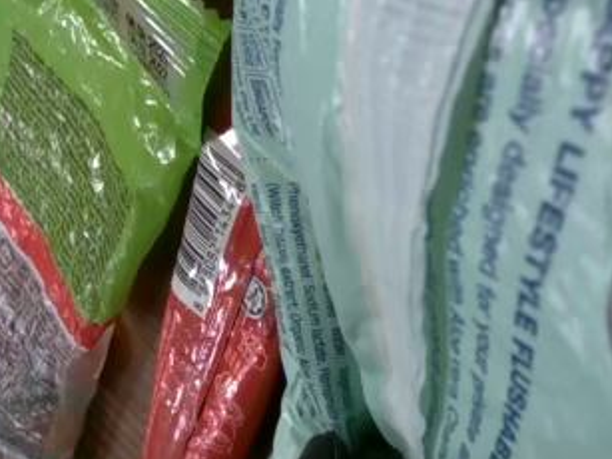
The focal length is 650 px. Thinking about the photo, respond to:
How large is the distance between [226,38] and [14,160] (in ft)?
0.281

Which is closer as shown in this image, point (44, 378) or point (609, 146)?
point (609, 146)

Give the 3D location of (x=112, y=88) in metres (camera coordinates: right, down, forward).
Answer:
(-0.039, -0.029, 0.135)

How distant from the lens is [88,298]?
149mm

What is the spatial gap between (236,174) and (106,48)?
0.046m

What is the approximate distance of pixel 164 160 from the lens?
0.125 metres

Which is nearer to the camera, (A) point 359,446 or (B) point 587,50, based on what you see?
(B) point 587,50

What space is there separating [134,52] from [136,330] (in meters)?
0.073

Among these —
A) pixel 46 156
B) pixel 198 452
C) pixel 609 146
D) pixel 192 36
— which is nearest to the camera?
pixel 609 146

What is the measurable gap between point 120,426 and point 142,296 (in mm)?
48

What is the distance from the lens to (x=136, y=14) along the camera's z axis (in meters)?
0.117

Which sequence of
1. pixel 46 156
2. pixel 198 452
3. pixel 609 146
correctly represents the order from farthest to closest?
pixel 46 156, pixel 198 452, pixel 609 146

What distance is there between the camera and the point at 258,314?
114 millimetres

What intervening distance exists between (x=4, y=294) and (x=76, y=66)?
68mm

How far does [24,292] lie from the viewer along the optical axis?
6.70 inches

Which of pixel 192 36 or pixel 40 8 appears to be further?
pixel 40 8

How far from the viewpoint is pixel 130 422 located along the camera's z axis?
0.590ft

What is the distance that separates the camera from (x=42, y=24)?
146mm

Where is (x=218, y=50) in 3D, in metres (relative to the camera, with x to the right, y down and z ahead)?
(-0.014, -0.029, 0.106)

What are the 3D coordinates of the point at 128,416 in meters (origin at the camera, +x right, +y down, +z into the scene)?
(-0.048, 0.051, 0.180)

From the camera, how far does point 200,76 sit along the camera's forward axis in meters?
0.109

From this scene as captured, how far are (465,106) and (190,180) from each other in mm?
84

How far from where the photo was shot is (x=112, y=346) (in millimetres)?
179
